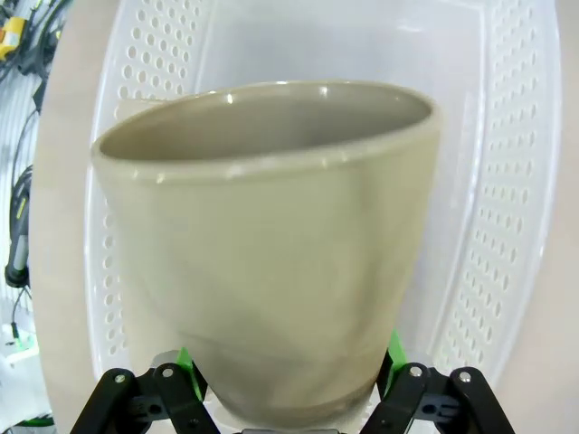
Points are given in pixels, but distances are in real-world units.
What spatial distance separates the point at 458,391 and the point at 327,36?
0.210m

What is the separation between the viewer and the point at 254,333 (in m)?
0.078

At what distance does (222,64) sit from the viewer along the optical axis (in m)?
0.209

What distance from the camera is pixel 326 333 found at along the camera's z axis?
79mm

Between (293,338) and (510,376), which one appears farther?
(510,376)

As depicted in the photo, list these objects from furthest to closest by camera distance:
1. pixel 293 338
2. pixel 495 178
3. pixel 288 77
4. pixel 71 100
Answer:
pixel 71 100 → pixel 288 77 → pixel 495 178 → pixel 293 338

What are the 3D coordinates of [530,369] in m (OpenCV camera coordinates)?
(0.173, 0.102, 0.176)

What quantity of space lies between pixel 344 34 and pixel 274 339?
0.639ft

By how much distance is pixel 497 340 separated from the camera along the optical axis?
0.178 m

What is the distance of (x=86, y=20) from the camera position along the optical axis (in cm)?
23.7

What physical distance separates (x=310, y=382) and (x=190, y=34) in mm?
217

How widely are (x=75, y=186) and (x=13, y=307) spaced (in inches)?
18.65

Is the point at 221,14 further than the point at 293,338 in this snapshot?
Yes

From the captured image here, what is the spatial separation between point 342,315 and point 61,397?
394mm

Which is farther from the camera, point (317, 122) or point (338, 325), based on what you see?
point (317, 122)

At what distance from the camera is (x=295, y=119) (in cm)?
11.8

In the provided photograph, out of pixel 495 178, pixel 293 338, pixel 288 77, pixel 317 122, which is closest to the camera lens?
pixel 293 338

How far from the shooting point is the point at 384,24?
18.3 centimetres

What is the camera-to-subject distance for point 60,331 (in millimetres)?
267

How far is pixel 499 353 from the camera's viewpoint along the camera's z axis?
179 millimetres

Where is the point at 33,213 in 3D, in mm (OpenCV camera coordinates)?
(-267, -14, 265)

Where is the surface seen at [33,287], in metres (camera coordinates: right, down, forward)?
(-0.278, 0.065, 0.273)

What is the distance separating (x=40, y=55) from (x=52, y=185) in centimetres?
35.1
